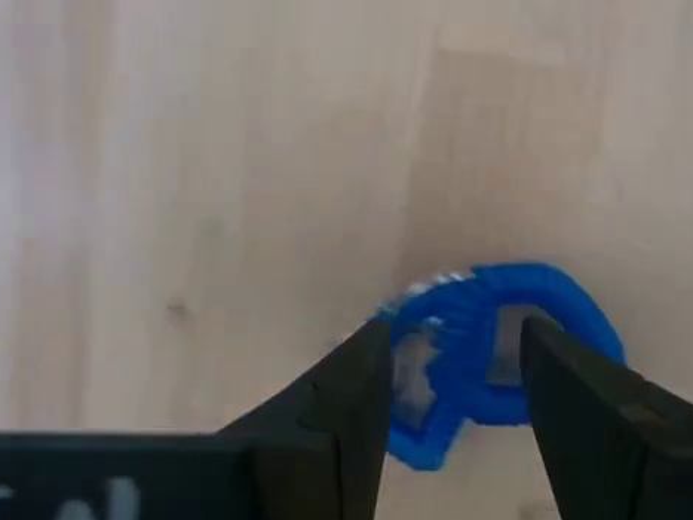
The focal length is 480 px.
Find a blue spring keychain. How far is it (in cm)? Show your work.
Position in the image: (487, 343)
Opposite edges: (444, 275), (518, 423)
Size in the image = √((518 - 444)² + (423 - 275)²) = 165 px
Actual size ≈ 4.6 cm
Distance = focal length × actual size / size in the image = 480 × 4.6 / 165 = 13.4 cm
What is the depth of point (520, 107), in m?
0.131
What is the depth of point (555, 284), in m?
0.126
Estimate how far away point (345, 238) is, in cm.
14.1
